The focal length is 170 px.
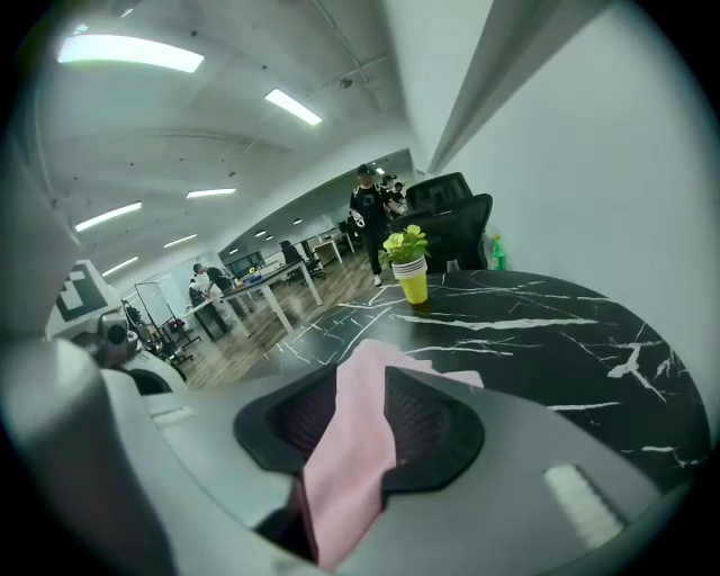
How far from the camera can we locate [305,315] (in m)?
2.346

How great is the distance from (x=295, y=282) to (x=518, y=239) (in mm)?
4700

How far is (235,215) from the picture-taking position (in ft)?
13.152

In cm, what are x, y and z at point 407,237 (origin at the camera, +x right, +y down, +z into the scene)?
(9.3, -9.8, 35.1)

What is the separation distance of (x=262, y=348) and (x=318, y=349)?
6.688 feet

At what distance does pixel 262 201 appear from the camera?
3.995m

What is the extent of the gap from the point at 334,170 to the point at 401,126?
1.725 metres

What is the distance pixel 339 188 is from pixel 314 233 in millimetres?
1559

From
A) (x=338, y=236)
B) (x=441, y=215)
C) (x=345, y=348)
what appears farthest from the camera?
(x=338, y=236)

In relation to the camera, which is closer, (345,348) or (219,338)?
(345,348)

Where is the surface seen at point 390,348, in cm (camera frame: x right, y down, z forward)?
(4.6, 11.2, 28.1)

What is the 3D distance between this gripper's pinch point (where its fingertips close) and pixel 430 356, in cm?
17.9

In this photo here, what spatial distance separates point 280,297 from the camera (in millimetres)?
3742

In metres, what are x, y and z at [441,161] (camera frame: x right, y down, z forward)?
(1.154, -1.829, 2.093)

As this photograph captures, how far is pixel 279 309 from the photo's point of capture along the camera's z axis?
1783mm

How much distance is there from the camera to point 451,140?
4.297ft

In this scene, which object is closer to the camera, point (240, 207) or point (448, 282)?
point (448, 282)

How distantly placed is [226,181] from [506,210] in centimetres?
535.4

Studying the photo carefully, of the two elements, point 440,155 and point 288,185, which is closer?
point 440,155

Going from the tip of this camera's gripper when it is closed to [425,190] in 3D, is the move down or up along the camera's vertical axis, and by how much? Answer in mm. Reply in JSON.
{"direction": "up", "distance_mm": 497}

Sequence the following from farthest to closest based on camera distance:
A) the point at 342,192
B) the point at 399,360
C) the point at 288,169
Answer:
the point at 342,192
the point at 288,169
the point at 399,360

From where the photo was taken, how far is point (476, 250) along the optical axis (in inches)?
36.43

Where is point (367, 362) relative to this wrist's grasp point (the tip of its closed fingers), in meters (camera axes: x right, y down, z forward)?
(0.012, 0.076, 0.155)

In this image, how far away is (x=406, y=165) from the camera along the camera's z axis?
375.9cm

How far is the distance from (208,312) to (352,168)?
444.9cm

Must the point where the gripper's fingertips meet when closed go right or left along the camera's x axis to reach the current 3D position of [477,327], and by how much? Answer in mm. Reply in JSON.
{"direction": "right", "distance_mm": 195}

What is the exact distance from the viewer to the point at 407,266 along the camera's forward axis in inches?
13.34
